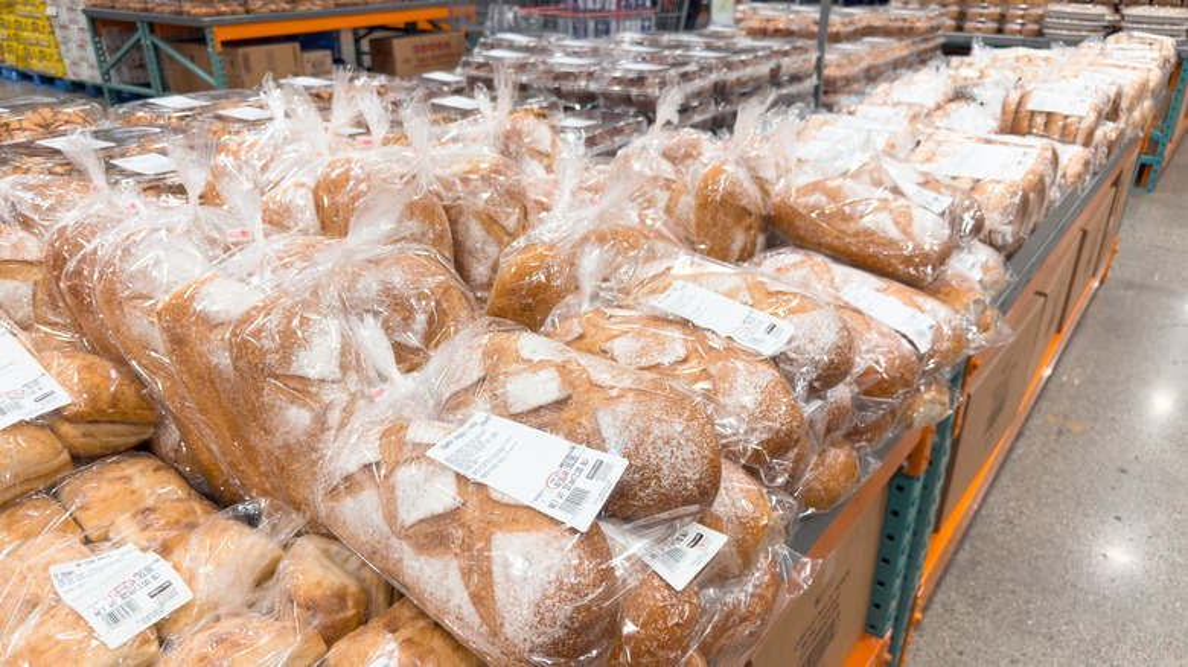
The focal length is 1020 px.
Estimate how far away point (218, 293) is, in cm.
85.1
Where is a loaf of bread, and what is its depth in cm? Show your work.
Location: (587, 411)
Edge pixels: (443, 347), (718, 472)
Apparent span = √((718 − 443)² + (472 − 347)²) = 302 px
Physical span ≈ 22.5 cm
Depth = focal length × physical span ÷ apparent span = 1020 × 22.5 ÷ 302 = 76.0 cm
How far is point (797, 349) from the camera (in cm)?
95.6
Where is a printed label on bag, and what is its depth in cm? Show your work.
Location: (533, 468)
Edge pixels: (439, 442), (609, 492)
Apparent span = √((609 − 439)² + (492 − 442)²) = 177 px
Physical span ≈ 12.3 cm
Depth = focal length × physical span ÷ apparent span = 1020 × 12.3 ÷ 177 = 70.9 cm
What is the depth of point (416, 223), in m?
1.00
